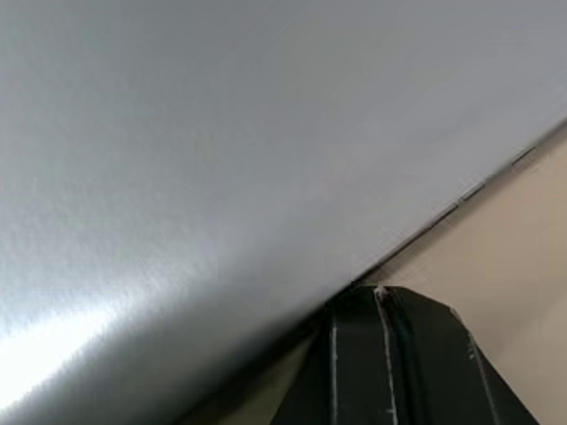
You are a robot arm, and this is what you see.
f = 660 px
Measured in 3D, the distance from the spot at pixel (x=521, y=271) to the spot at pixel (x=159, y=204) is 0.065 m.
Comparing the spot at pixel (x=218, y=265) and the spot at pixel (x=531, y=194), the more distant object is the spot at pixel (x=531, y=194).
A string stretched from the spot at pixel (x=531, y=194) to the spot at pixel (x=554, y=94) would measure 0.021 m.
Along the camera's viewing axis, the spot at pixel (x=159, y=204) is 0.078 m out.
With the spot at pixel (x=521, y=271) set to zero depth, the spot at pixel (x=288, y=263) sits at -0.033 m.
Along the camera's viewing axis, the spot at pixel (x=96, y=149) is 0.079 m out.
